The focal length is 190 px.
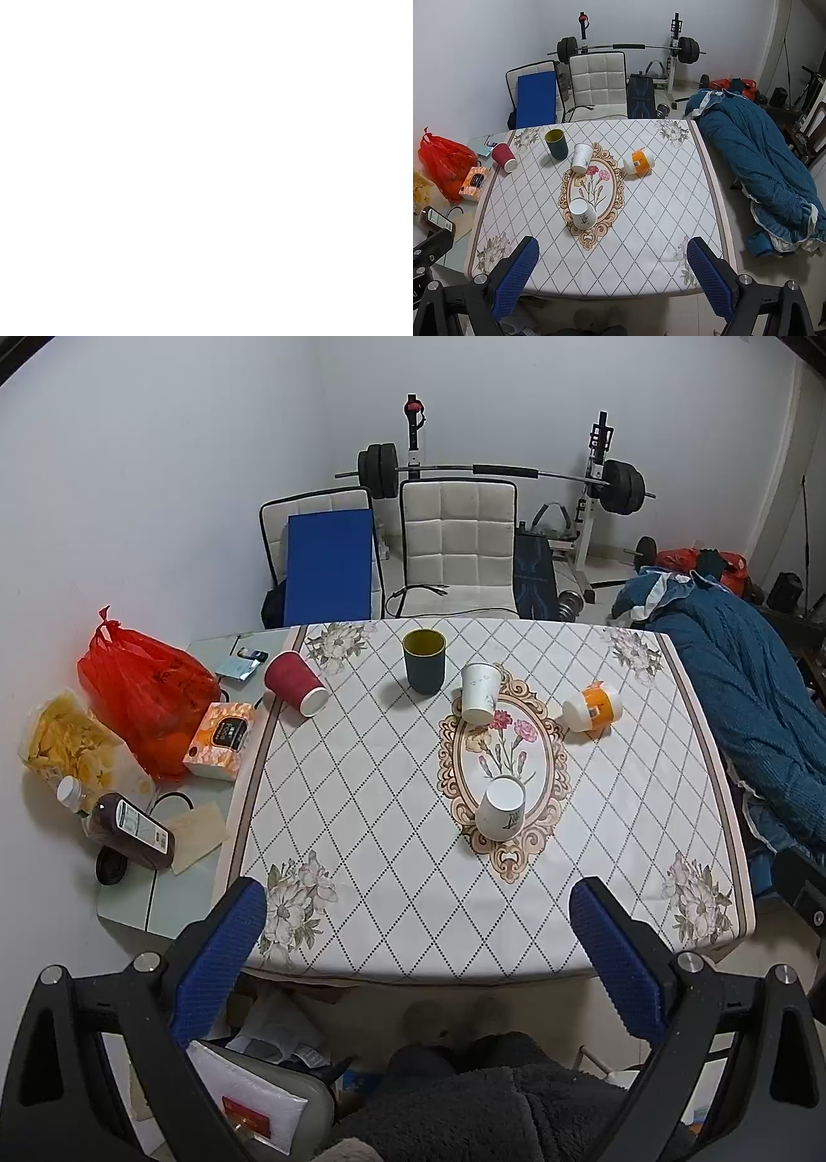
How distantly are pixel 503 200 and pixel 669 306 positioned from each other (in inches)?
43.87

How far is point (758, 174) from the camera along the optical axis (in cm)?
105.0

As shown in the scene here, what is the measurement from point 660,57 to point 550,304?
9.111 ft

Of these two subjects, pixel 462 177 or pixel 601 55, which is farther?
pixel 601 55

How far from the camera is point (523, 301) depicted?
94.2cm

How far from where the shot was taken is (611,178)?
661 millimetres

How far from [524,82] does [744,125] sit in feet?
5.980

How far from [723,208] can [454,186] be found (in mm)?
1043

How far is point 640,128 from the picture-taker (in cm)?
82.0

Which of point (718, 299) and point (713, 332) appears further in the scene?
point (713, 332)

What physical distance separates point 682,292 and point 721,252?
173 millimetres

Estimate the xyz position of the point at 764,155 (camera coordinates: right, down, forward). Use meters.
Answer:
(1.150, -0.126, 1.212)

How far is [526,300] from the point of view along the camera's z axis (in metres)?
0.952

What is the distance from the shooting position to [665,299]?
0.987 metres

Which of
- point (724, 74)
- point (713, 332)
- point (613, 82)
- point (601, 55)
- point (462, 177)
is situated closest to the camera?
point (462, 177)

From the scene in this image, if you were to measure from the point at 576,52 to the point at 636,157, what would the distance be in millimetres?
1793

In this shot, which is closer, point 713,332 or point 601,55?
point 713,332

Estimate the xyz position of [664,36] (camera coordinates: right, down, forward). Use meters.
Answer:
(0.559, -1.626, 1.922)

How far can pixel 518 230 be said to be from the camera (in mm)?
541

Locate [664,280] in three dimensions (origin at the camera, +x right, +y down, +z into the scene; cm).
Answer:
(12.7, 30.1, 45.0)

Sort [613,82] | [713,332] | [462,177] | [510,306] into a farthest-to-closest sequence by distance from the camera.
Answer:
[613,82] → [713,332] → [462,177] → [510,306]

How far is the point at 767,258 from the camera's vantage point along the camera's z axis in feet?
3.460

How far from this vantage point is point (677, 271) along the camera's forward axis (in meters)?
0.463
